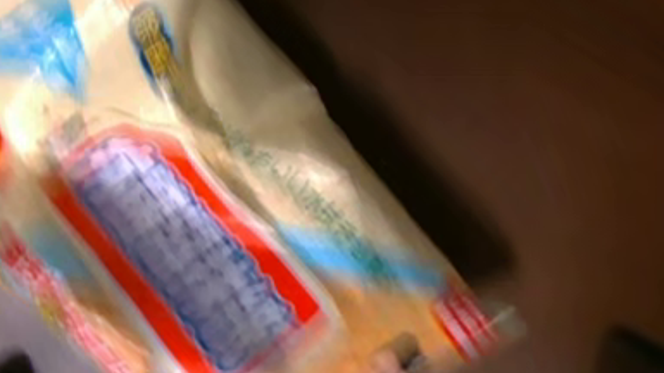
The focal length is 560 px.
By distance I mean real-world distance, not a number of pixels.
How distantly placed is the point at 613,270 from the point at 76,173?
0.212m

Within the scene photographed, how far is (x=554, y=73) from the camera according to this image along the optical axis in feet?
0.652

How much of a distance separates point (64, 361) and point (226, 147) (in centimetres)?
12.8

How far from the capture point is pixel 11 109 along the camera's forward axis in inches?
5.44

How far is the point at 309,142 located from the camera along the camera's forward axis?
0.509ft

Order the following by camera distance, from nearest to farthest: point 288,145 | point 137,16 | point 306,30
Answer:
point 137,16 < point 288,145 < point 306,30

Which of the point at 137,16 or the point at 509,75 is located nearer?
the point at 137,16

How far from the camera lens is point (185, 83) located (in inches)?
5.47

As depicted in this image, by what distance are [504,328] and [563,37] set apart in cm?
12.2

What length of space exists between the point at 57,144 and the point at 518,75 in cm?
14.9

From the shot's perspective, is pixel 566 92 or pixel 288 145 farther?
pixel 566 92

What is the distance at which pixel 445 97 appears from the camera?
19.5 cm

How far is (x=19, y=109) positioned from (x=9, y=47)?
1.6 cm

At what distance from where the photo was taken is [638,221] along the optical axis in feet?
0.761

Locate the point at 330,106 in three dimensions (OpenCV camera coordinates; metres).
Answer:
(-0.001, -0.027, 0.188)

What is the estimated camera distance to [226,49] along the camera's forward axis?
0.471 feet

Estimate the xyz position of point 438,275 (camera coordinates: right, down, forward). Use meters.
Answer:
(0.033, 0.028, 0.178)

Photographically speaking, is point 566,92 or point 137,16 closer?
point 137,16

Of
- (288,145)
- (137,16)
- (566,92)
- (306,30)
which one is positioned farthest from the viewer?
(566,92)

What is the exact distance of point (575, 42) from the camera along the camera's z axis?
19.5 centimetres

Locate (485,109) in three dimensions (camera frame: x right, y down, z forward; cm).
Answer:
(5.3, -2.7, 19.9)

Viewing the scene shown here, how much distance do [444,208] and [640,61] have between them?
0.086 meters

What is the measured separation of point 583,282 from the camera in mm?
240
